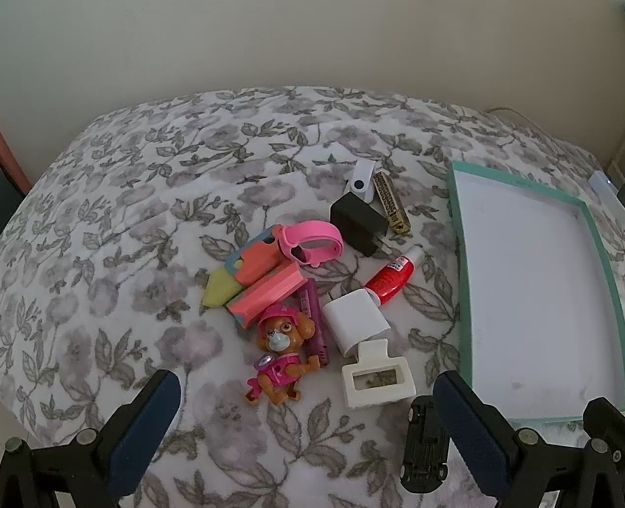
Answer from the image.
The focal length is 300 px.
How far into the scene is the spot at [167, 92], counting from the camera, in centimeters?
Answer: 60.6 cm
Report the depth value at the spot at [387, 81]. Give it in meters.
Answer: 0.522 m
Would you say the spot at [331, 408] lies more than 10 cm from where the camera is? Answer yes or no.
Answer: yes
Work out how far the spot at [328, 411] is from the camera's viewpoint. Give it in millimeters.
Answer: 211 mm
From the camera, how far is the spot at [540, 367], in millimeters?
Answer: 209 mm
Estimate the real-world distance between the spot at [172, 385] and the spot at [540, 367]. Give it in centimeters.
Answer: 29.9 cm
